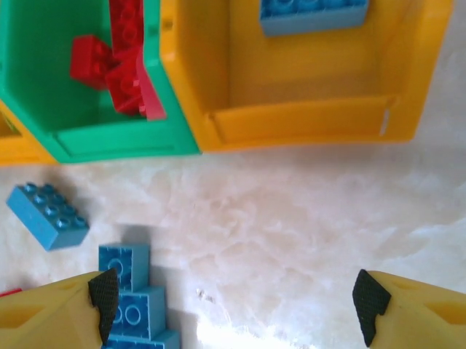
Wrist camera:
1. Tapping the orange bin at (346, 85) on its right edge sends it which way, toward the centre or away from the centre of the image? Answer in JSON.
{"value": "toward the centre"}
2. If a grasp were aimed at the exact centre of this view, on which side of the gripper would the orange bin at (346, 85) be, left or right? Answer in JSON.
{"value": "right"}
